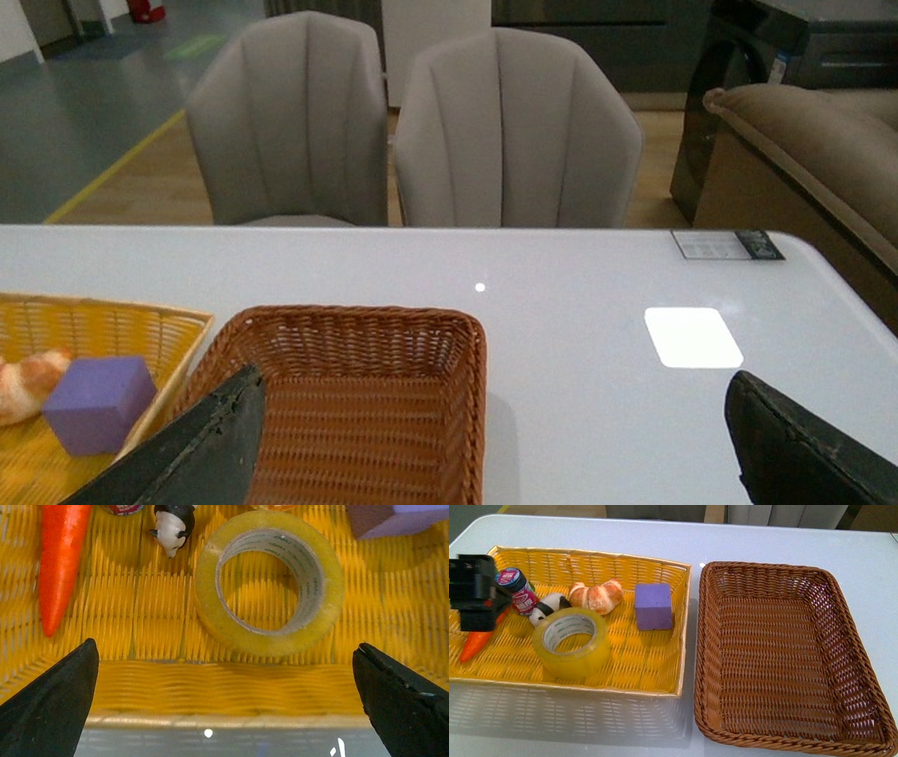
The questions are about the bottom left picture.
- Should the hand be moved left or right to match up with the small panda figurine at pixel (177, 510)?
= left
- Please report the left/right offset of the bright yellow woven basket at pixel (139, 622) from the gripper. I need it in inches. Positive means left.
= 2.1
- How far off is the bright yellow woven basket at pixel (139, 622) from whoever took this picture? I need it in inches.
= 10.4
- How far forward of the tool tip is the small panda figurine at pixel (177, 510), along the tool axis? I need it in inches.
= 6.3
